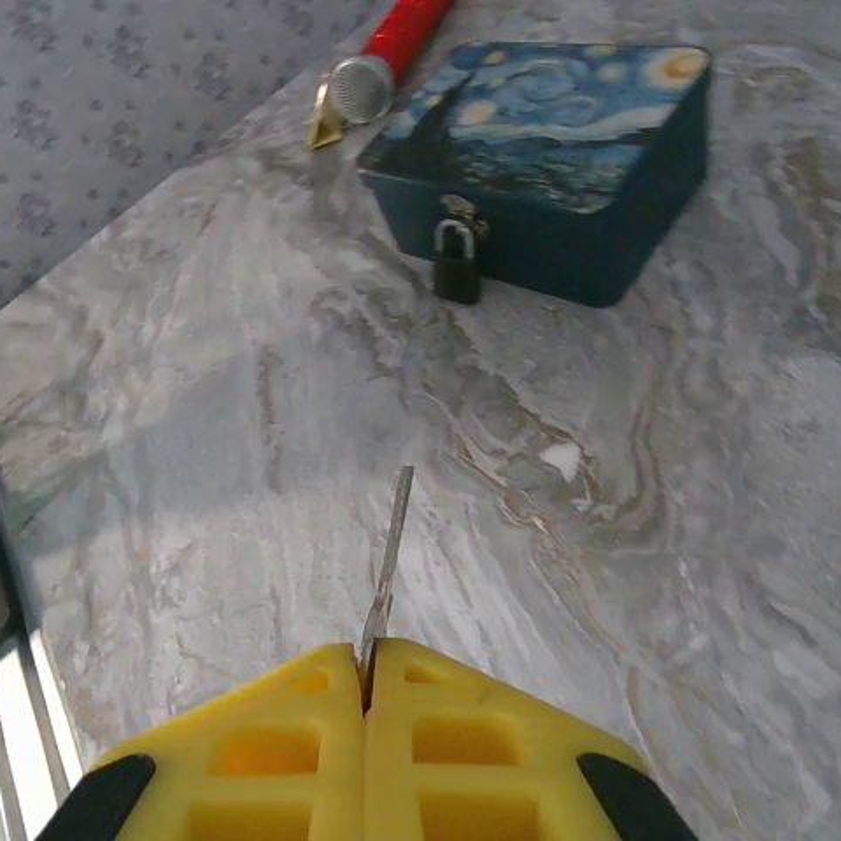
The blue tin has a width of 20.1 cm.
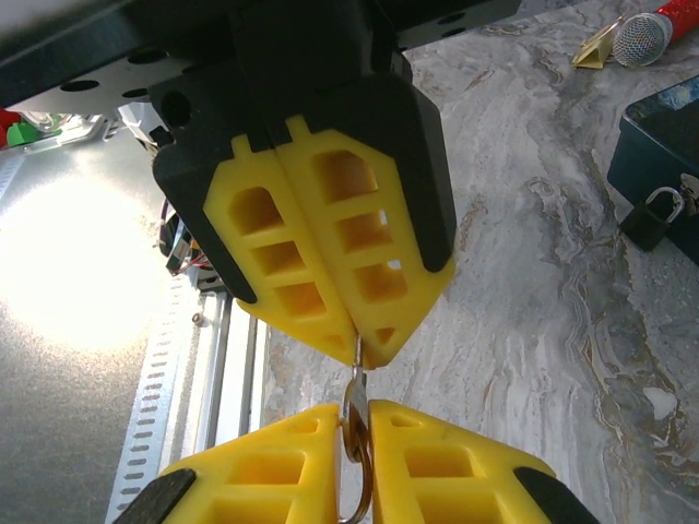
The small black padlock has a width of 2.8 cm.
